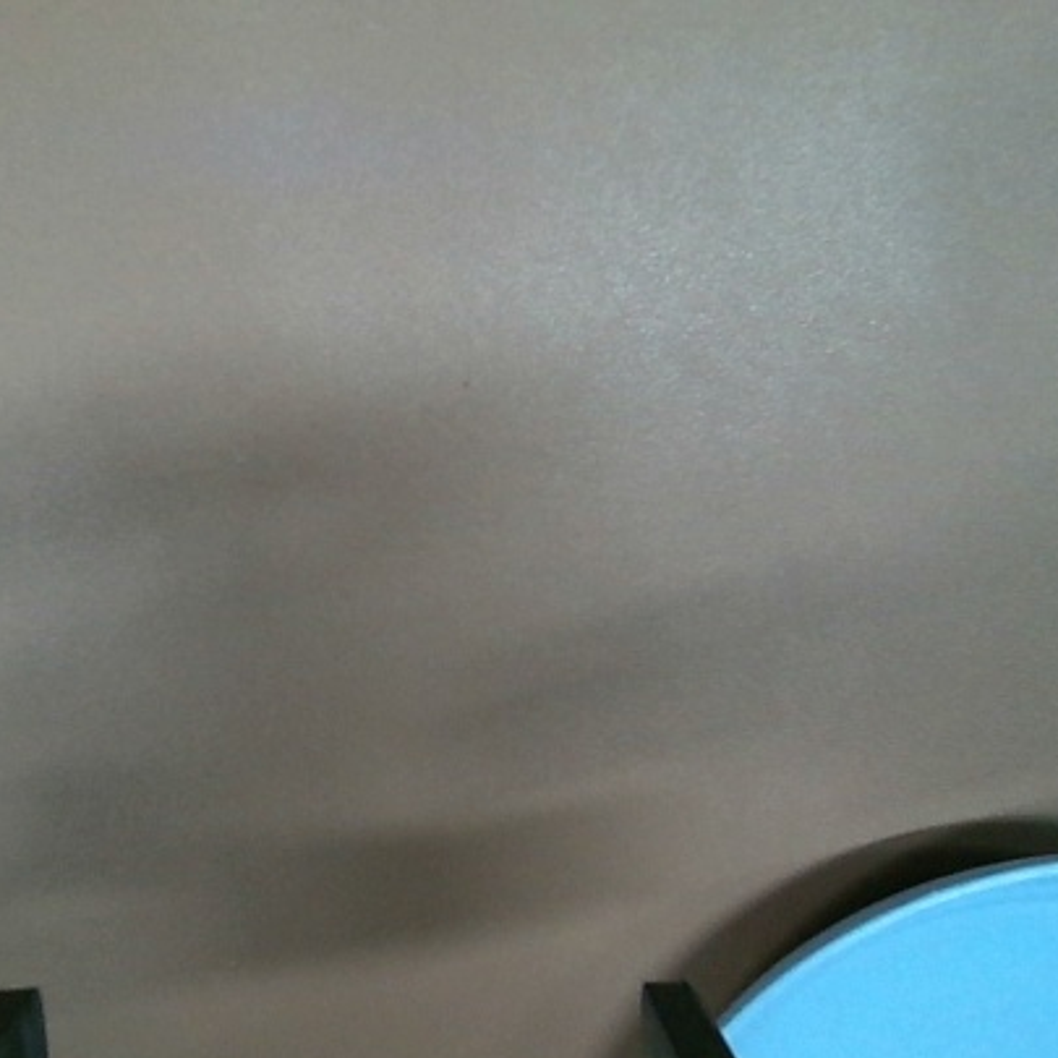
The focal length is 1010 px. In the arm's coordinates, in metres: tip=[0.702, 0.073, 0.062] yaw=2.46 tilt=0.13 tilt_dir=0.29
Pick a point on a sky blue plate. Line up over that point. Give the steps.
Sky blue plate: pixel (1043, 1007)
Where the gripper would land: (384, 829)
Offset right in the image ≈ 0.149 m
Offset up in the image ≈ -0.041 m
Image right, in the arm's axes = (cos(yaw), sin(yaw)) = (cos(2.46), sin(2.46)) = (-0.777, 0.630)
Image up, in the arm's axes = (-sin(yaw), cos(yaw)) = (-0.630, -0.777)
Move = offset right · image right + offset up · image up = 0.149 · (-0.777, 0.630) + (-0.041) · (-0.630, -0.777) = (-0.090, 0.126) m
New position = tip + move = (0.702, 0.073) + (-0.090, 0.126) = (0.612, 0.199) m
Distance to move = √((-0.090)² + 0.126²) = 0.155 m
Lined up already (within 0.02 m)? 0.155 ≥ 0.02, so no
